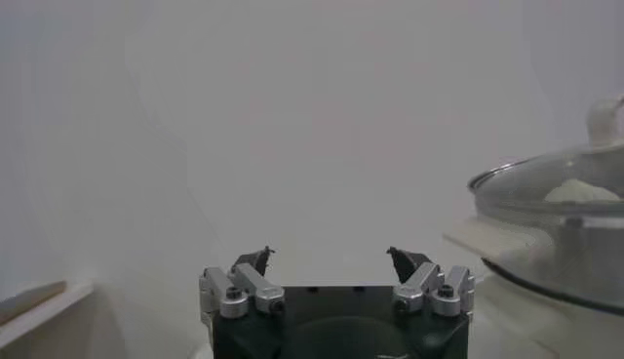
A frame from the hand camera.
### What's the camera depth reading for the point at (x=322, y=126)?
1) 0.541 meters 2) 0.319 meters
1)

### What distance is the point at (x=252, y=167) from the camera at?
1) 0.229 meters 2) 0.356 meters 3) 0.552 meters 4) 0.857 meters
3)

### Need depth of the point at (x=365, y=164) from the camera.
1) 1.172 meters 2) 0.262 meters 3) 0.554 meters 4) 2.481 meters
3)

